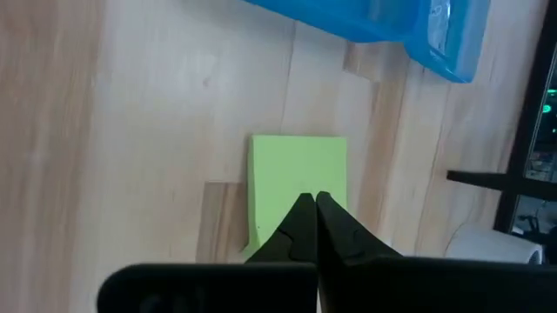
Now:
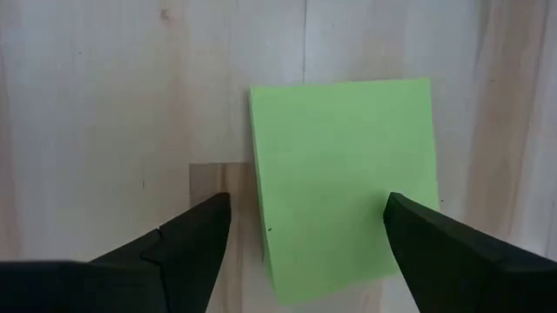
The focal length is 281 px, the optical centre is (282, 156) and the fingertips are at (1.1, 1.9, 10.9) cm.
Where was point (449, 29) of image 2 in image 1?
[356, 111]
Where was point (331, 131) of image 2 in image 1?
[293, 165]
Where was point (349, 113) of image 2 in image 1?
[304, 155]
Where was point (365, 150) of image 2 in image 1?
[310, 177]
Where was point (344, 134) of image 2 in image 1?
[300, 167]
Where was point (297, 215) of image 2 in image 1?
[269, 217]
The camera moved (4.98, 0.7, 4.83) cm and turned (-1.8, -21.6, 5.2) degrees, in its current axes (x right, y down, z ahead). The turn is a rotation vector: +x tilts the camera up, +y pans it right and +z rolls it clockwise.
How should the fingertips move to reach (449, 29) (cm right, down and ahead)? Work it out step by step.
In image 1: (356, 111)
Lens distortion: small
Corrected for the turn = (356, 111) rotated by (1.8, 21.6, -5.2) degrees = (483, 79)
Disparity in y = 79 − 29 = 50 px
Pixels from centre = 79 − 156 = -77 px
Depth = (focal length × move down − pixels from centre × move ahead) / disparity = (281 × 0.7 − (-77) × 4.83) / 50 = (196.7 − (-371.91)) / 50 = 568.61 / 50 = 11.4 cm
Right of the camera = (x − centre x) × depth / focal length = (449 − 282) × 11.4 / 281 = 6.8 cm
Down from the camera = (y − centre y) × depth / focal length = (29 − 156) × 11.4 / 281 = -5.2 cm
Offset = (right, down, depth) − fingertips = (6.8, -5.2, 11.4) − (1.1, 1.9, 10.9) = (5.7, -7.1, 0.5) cm
Between the fingers? no
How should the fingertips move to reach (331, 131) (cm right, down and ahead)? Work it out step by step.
In image 1: (293, 165)
Lens distortion: small
Corrected for the turn = (293, 165) rotated by (1.8, 21.6, -5.2) degrees = (406, 150)
Disparity in x = 406 − 331 = 75 px
Pixels from centre = 406 − 282 = 124 px
Depth = (focal length × move right − pixels from centre × move ahead) / disparity = (281 × 4.98 − 124 × 4.83) / 75 = (1399.38 − 598.92) / 75 = 800.46 / 75 = 10.7 cm
Right of the camera = (x − centre x) × depth / focal length = (331 − 282) × 10.7 / 281 = 1.9 cm
Down from the camera = (y − centre y) × depth / focal length = (131 − 156) × 10.7 / 281 = -1.0 cm
Offset = (right, down, depth) − fingertips = (1.9, -1.0, 10.7) − (1.1, 1.9, 10.9) = (0.8, -2.9, -0.2) cm
Between the fingers? no
